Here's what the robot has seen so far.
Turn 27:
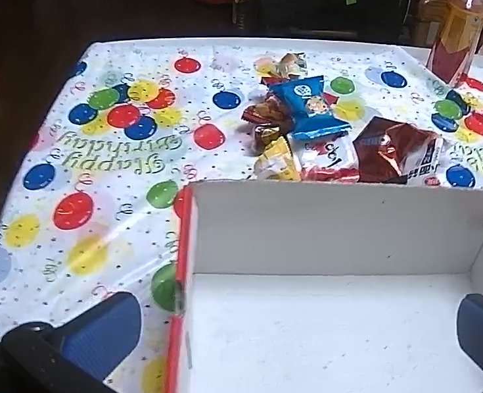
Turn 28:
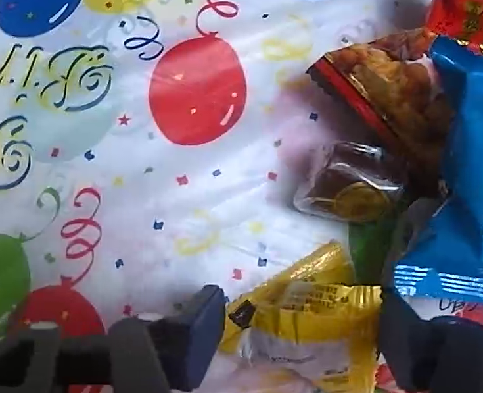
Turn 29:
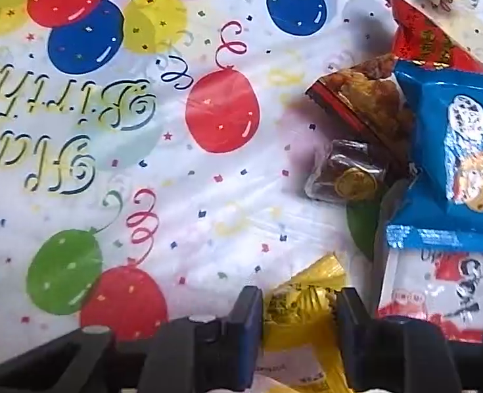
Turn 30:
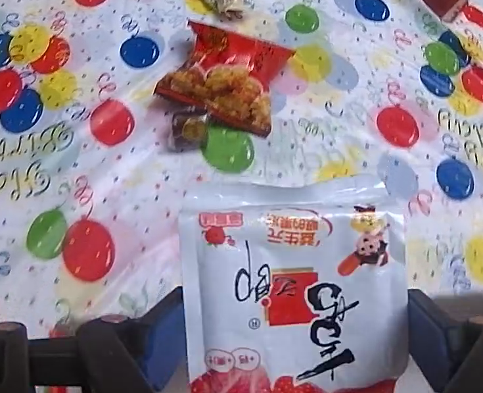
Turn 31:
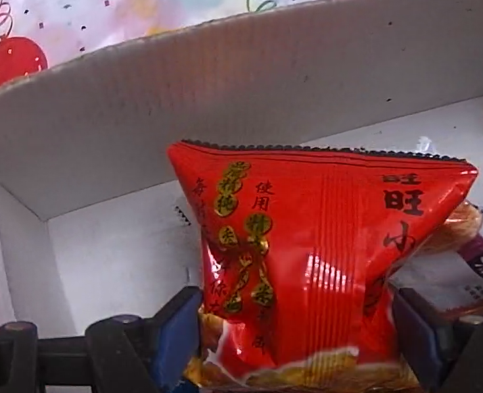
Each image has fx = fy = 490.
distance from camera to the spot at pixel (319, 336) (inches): 5
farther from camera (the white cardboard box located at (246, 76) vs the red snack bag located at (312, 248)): white cardboard box
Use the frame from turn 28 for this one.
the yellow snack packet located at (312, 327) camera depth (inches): 6
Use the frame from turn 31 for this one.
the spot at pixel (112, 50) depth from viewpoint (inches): 5
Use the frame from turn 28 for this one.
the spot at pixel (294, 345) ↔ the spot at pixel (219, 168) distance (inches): 3
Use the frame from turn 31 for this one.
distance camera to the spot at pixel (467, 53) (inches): 8
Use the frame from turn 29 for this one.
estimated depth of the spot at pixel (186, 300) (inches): 9
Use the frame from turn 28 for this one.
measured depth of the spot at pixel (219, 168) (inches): 7
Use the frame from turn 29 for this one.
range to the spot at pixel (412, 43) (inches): 9
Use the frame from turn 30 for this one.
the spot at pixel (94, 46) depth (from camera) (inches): 18
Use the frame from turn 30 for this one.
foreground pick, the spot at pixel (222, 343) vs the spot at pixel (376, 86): spot at pixel (222, 343)
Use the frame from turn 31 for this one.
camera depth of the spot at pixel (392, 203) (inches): 5
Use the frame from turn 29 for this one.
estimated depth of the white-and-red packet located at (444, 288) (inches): 9
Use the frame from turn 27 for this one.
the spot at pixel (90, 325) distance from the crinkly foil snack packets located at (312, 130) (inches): 18
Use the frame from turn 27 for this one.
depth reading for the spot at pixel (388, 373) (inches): 15
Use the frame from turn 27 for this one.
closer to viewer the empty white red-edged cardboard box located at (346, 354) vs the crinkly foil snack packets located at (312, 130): empty white red-edged cardboard box
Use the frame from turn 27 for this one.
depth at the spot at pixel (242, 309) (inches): 17
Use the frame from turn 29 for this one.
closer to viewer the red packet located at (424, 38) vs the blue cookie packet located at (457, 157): blue cookie packet
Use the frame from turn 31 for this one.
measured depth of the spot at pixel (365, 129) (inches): 10
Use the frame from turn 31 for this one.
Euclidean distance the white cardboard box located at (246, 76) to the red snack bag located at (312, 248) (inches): 3
